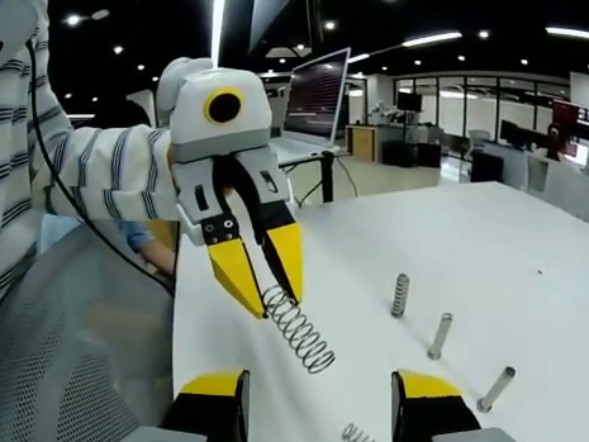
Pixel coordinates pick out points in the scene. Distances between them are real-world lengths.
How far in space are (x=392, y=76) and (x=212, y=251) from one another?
6.773 metres

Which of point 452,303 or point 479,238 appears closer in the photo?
point 452,303

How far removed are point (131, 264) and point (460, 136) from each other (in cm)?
598.5

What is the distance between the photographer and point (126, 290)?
11.58 inches

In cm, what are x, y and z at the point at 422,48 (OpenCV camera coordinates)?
(263.2, -389.3, 448.0)

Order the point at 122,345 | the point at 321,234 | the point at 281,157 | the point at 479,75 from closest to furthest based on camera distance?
1. the point at 122,345
2. the point at 321,234
3. the point at 281,157
4. the point at 479,75

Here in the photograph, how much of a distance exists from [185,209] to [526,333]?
1.295 ft

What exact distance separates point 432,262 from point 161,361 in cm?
43.0

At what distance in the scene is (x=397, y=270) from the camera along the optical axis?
389mm

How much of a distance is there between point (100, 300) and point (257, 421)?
0.733 ft

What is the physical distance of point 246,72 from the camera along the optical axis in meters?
0.167

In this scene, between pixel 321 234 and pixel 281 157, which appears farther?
pixel 281 157

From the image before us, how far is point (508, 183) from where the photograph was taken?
3.233m

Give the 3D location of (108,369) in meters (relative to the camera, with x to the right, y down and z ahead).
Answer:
(-0.196, 0.140, 0.193)

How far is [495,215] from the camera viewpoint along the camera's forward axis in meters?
0.575

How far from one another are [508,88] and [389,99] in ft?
9.219

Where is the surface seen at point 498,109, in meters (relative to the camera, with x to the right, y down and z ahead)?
(3.979, -2.442, 3.902)

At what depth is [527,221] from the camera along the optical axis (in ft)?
1.752

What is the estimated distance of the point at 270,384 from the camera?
0.737 ft

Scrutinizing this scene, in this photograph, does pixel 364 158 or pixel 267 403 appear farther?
pixel 364 158

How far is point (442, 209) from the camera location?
622mm

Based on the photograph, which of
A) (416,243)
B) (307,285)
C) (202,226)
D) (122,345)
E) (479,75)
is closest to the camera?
(202,226)

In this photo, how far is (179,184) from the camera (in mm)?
179
